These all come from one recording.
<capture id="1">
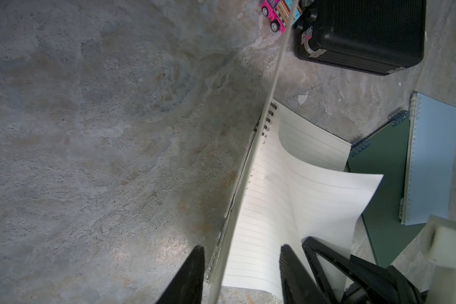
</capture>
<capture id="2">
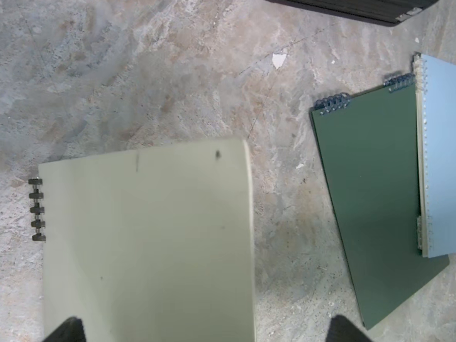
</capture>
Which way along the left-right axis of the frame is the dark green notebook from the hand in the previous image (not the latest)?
right

